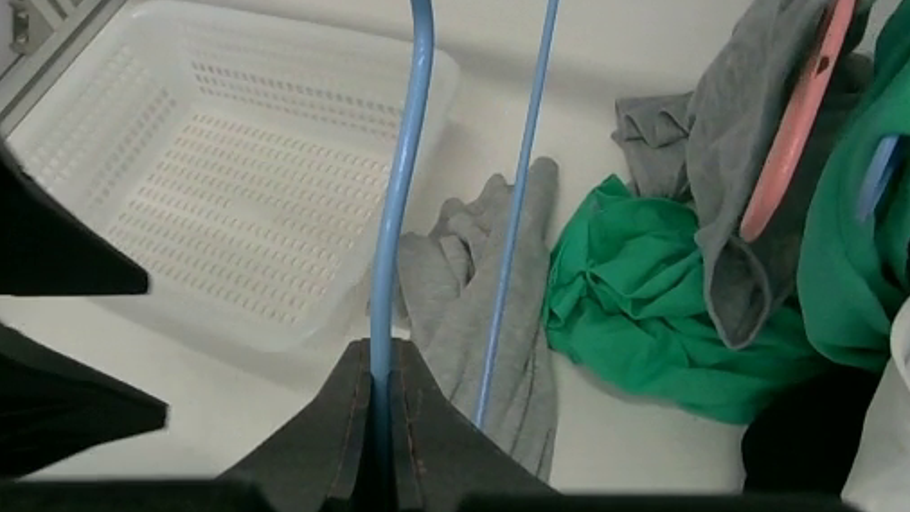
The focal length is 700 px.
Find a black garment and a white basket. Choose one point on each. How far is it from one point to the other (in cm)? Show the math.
Black garment: at (799, 450), depth ≈ 38.1 cm
White basket: at (218, 141), depth ≈ 67.8 cm
Gap across the image ≈ 44.9 cm
Depth gap = 67.8 - 38.1 = 29.7 cm
Straight-line distance = √(gap across the image² + depth gap²) = √(44.9² + 29.7²) = 53.8 cm
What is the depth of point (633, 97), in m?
0.599
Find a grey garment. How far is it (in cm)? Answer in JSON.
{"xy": [446, 266], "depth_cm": 52.8}
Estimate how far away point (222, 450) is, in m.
0.520
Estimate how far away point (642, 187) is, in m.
0.542
